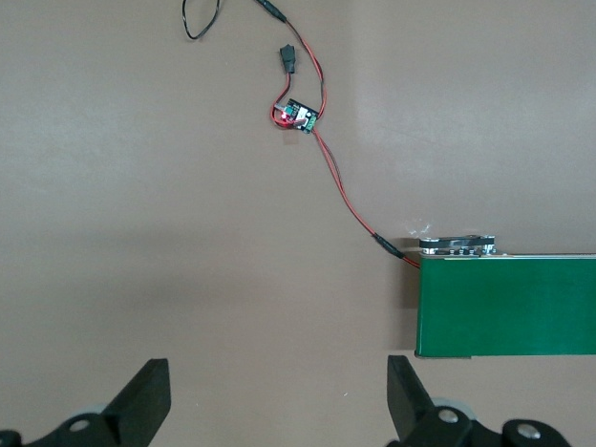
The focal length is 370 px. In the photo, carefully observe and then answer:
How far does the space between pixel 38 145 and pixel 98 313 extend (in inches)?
10.85

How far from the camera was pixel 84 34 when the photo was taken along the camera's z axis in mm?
542

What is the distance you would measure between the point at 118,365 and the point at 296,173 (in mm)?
430

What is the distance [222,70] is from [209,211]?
0.698 feet

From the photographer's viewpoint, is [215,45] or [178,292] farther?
[178,292]

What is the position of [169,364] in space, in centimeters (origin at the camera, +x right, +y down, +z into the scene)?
(-21.2, 23.3, 61.1)

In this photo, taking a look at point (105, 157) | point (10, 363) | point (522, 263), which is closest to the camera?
point (522, 263)

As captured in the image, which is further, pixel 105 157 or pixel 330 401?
pixel 330 401

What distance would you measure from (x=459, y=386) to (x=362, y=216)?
33.9 centimetres

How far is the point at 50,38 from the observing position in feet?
1.78

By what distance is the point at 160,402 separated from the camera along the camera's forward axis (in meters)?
0.14

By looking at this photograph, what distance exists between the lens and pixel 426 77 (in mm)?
555

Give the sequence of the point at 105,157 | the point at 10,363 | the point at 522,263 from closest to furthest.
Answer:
the point at 522,263, the point at 105,157, the point at 10,363

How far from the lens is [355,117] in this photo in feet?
1.84

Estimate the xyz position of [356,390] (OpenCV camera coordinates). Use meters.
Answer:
(0.099, 0.282, 0.620)

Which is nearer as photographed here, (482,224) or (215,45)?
(215,45)

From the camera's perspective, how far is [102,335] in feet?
1.98

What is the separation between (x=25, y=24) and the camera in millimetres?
539

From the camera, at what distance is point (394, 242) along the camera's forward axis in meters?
0.59

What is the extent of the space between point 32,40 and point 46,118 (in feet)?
0.36

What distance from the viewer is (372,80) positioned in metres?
0.56

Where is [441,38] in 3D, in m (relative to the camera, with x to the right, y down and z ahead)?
(0.215, -0.277, 0.548)

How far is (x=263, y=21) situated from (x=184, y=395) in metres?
0.61
